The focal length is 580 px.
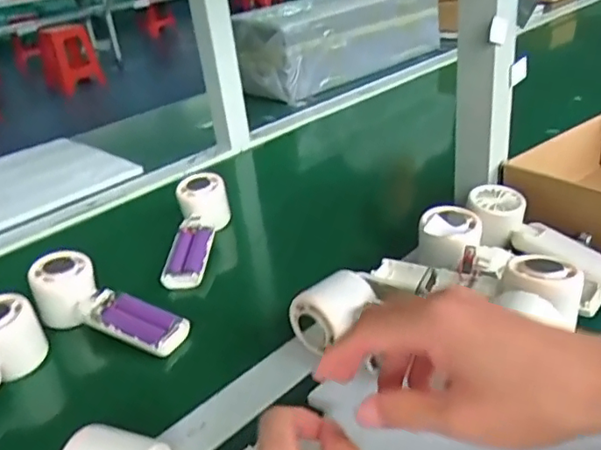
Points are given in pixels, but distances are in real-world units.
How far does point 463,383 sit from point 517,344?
0.029 meters

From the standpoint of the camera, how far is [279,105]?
1081mm

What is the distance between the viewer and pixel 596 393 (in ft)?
0.808

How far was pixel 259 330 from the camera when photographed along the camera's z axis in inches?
38.12

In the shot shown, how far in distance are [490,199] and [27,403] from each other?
467 millimetres

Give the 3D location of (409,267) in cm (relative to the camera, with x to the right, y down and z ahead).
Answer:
(9.8, 3.8, 51.8)

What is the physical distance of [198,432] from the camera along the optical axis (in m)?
0.425

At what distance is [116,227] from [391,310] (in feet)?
1.753

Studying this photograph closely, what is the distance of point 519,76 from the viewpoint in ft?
1.874

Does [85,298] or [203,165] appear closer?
[85,298]

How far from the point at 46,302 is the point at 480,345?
429mm

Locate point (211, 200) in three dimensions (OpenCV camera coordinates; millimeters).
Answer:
(-104, -29, 677)

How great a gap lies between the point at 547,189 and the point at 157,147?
2.675ft

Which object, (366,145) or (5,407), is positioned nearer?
(5,407)

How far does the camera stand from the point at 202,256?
1.997 ft

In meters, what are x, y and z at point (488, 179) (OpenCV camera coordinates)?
(0.189, -0.046, 0.579)

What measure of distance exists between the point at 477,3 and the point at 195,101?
2.293 ft

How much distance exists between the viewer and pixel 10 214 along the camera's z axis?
793 mm

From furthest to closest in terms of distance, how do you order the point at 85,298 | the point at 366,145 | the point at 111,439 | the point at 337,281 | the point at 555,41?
the point at 555,41 → the point at 366,145 → the point at 85,298 → the point at 337,281 → the point at 111,439

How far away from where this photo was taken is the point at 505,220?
547 mm

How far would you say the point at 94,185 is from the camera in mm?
837

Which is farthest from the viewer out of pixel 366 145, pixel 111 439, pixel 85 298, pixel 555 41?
pixel 555 41

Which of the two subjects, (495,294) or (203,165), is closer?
(495,294)
